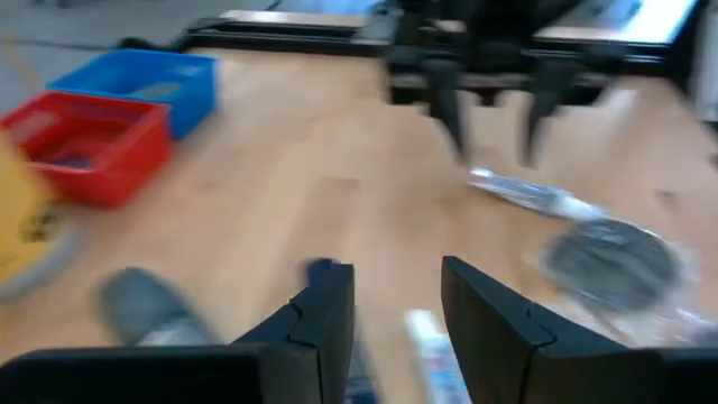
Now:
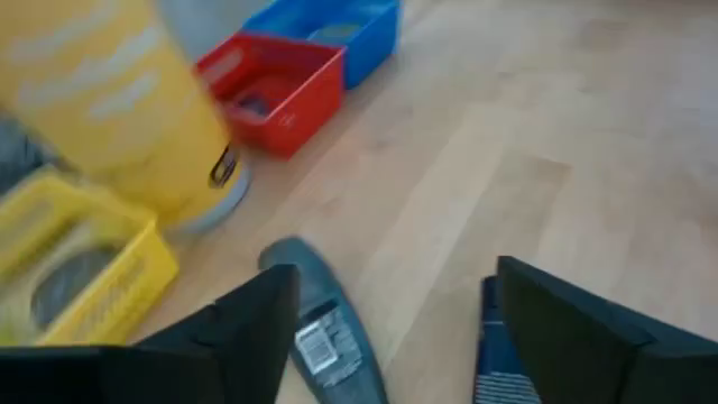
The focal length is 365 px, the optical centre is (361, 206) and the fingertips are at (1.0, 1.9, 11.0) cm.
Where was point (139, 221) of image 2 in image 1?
out of view
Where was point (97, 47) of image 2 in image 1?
out of view
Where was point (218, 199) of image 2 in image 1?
[43, 253]
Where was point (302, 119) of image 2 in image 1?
[129, 170]
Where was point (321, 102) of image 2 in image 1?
[148, 154]
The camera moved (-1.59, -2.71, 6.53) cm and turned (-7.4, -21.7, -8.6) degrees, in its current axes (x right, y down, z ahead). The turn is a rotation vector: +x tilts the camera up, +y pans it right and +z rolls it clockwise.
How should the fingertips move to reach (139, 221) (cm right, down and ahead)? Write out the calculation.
Match in image 1: out of view, so can't triangulate
Depth ≈ 23.6 cm
Right of the camera = (x − centre x) × depth / focal length = (139 − 361) × 23.6 / 365 = -14.4 cm
Down from the camera = (y − centre y) × depth / focal length = (221 − 206) × 23.6 / 365 = 1.0 cm
From the fingertips = (right, down, depth) − fingertips = (-14.4, 1.0, 23.6) − (1.0, 1.9, 11.0) = (-15.4, -0.9, 12.6) cm
Between the fingers? no
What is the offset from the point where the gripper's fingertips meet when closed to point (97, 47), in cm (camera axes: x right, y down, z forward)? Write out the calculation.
Match in image 1: out of view, so can't triangulate
Depth ≈ 18.7 cm
Right of the camera ≈ -13.8 cm
Down from the camera ≈ -8.3 cm
From the fingertips = (right, down, depth) − fingertips = (-13.8, -8.3, 18.7) − (1.0, 1.9, 11.0) = (-14.8, -10.2, 7.7) cm
Between the fingers? no
